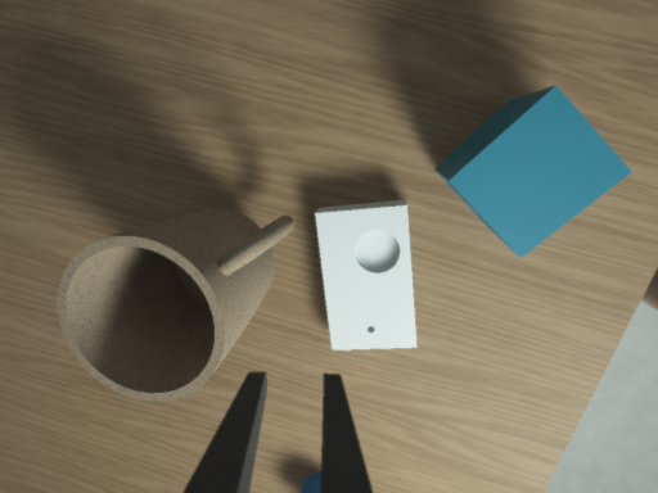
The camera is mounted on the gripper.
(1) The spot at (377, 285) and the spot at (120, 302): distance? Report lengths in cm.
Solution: Roughly 16 centimeters.
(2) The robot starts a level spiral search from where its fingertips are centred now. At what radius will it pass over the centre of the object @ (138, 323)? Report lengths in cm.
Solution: Roughly 9 centimeters.
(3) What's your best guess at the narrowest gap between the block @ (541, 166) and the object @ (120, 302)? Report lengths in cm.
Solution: Roughly 9 centimeters.
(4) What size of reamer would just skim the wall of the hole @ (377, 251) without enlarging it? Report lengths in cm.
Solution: Roughly 3 centimeters.
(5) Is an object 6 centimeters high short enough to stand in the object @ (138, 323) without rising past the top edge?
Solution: Yes.
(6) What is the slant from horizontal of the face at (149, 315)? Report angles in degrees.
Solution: Roughly 87 deg.
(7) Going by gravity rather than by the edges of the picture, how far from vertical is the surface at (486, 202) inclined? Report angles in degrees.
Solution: Roughly 90 deg.
